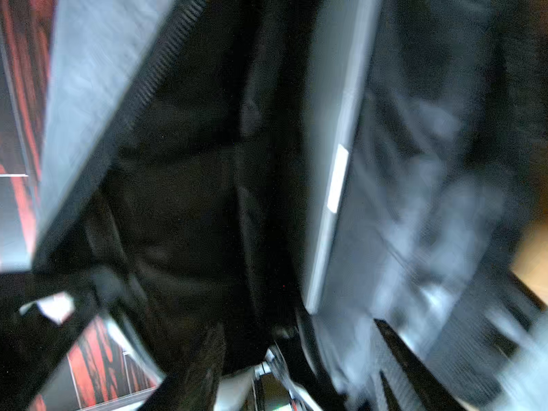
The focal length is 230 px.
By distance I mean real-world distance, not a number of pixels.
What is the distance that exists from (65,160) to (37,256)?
0.038m

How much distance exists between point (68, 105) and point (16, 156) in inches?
26.88

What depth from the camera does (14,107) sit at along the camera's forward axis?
517 mm

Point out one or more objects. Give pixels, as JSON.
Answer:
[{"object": "laptop", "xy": [328, 142]}]

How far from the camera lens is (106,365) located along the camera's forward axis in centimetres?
68.6

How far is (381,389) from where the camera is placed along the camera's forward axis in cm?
8.4

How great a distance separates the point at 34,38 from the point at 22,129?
177 mm

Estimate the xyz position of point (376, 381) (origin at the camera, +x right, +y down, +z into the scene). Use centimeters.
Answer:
(4.0, 6.3, 8.7)

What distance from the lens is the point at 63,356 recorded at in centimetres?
10.7

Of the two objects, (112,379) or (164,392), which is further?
(112,379)

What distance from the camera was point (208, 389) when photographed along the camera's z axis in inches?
3.33

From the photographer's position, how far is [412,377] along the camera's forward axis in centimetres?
6.6

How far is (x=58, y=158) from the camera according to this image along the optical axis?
3.24 inches

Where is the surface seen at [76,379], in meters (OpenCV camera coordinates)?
(-0.540, 0.446, 0.669)

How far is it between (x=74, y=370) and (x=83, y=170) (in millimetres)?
867

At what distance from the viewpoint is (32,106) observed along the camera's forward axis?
0.524 m
